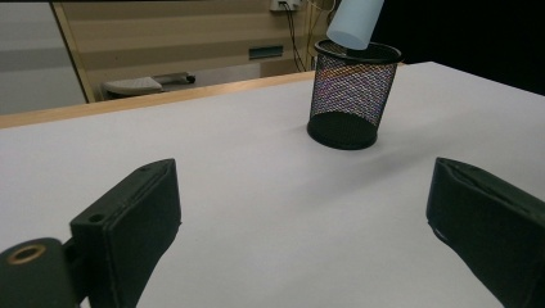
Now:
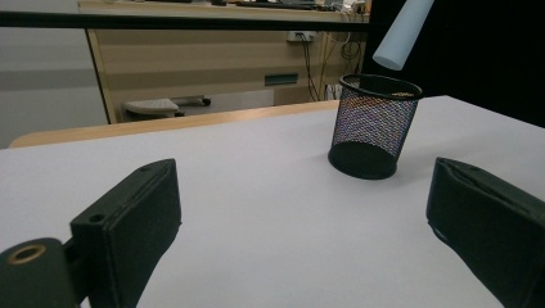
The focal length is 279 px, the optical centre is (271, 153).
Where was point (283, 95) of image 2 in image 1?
[269, 69]
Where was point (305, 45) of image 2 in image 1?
[289, 15]
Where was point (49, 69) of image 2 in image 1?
[15, 49]
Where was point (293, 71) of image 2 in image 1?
[278, 43]
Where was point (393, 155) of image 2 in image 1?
[374, 124]
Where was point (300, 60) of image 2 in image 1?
[284, 31]
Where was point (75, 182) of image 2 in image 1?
[36, 167]
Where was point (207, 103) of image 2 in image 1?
[192, 80]
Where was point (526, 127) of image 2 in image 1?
[509, 91]
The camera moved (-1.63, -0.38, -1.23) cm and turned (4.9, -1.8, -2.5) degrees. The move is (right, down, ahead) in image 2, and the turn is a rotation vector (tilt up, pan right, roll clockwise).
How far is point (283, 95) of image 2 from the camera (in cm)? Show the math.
In image 1: (269, 69)
Lens distortion: small
Without the rotation = (269, 69) rotated by (-4.9, 1.8, 2.5) degrees = (281, 95)
Parallax in x = 281 - 283 = -2 px, too small to triangulate
Estimated depth ≈ 190.9 cm
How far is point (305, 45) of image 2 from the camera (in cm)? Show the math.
In image 1: (289, 15)
Lens distortion: small
Without the rotation = (289, 15) rotated by (-4.9, 1.8, 2.5) degrees = (302, 44)
Parallax in x = 302 - 305 = -3 px, too small to triangulate
Estimated depth ≈ 154.0 cm
